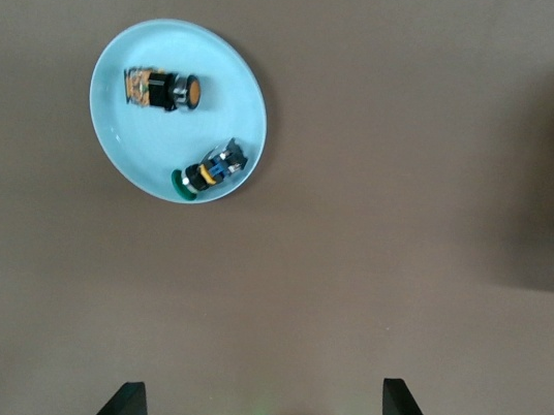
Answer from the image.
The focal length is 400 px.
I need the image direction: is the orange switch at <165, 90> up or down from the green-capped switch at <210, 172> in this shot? Up.
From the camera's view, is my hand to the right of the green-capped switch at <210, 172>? Yes.
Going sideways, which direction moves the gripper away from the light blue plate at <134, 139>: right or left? Right.
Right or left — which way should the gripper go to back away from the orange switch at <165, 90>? Right.
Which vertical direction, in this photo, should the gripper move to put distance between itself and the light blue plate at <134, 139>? Down.
